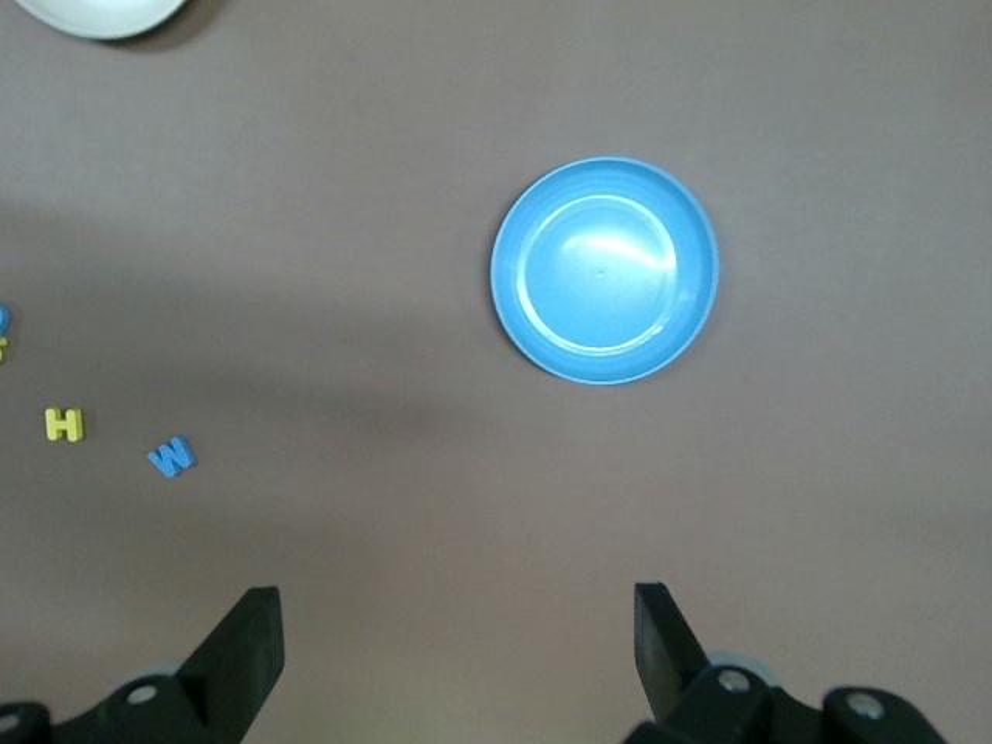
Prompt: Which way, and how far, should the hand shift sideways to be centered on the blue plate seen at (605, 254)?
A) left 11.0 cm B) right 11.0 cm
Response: B

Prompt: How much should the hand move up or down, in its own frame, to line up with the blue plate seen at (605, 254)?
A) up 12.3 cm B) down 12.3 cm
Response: A

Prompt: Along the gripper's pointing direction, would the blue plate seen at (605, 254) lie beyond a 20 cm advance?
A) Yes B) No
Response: A

